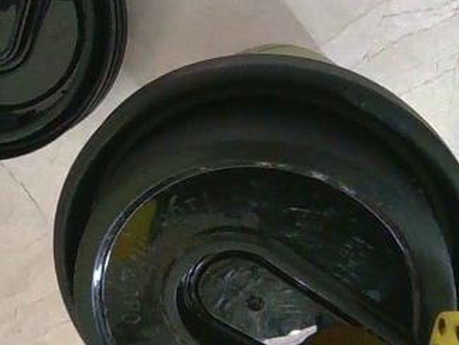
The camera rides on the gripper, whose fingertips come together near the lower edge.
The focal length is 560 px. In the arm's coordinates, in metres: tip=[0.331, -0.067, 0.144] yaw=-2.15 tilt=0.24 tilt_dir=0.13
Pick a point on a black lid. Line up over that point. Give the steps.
Black lid: at (274, 275)
Where the gripper would land: (218, 288)
Gap right in the image ≈ 0.010 m
Gap up in the image ≈ 0.004 m
Image right, in the arm's axes = (cos(yaw), sin(yaw)) = (cos(-2.15), sin(-2.15)) = (-0.547, -0.837)
Image up, in the arm's axes = (-sin(yaw), cos(yaw)) = (0.837, -0.547)
Move = gap right · image right + gap up · image up = 0.010 · (-0.547, -0.837) + 0.004 · (0.837, -0.547) = (-0.002, -0.011) m
Goal = tip + move = (0.331, -0.067) + (-0.002, -0.011) = (0.329, -0.078) m
Length of the move = √((-0.002)² + (-0.011)²) = 0.011 m
Lined up before moving (within 0.02 m)? 0.011 < 0.02, so yes
